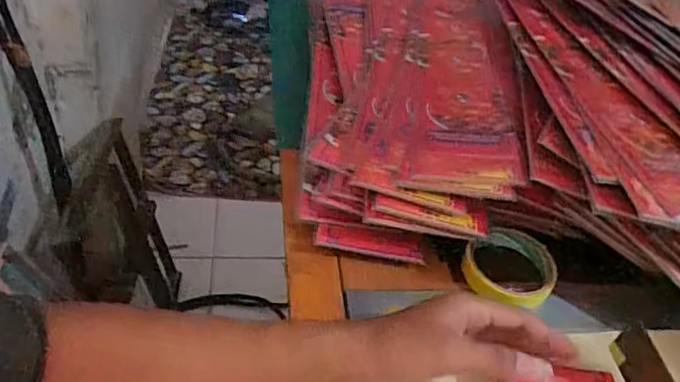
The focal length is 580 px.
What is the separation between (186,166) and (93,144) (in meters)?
0.762

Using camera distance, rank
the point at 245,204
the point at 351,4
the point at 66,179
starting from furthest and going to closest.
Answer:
the point at 245,204, the point at 66,179, the point at 351,4

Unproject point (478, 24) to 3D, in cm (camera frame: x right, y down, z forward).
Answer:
(19.2, -23.2, 81.0)

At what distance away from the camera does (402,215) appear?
55.6 centimetres

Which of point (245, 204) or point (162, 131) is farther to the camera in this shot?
point (162, 131)

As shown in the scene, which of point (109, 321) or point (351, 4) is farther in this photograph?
point (351, 4)

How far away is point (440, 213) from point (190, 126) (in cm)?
172.6

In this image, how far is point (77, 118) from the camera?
125.2 cm

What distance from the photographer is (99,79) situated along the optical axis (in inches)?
47.53

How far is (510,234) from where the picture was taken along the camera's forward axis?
602 mm

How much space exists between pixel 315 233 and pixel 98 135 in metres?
0.862

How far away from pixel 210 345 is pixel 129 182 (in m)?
0.977

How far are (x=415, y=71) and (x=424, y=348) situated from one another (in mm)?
479

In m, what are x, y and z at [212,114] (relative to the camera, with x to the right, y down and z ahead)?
(-0.460, -0.277, 2.116)

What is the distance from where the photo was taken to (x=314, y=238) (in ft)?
1.923

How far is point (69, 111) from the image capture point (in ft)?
4.054

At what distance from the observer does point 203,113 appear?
215.2 centimetres

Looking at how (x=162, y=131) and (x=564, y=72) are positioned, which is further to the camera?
(x=162, y=131)

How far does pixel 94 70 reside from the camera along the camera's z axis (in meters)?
1.194

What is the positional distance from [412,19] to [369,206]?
0.435m

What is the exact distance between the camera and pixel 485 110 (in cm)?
70.4

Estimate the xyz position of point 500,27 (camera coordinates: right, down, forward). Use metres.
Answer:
(0.216, -0.221, 0.788)

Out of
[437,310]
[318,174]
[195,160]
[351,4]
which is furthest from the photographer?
[195,160]
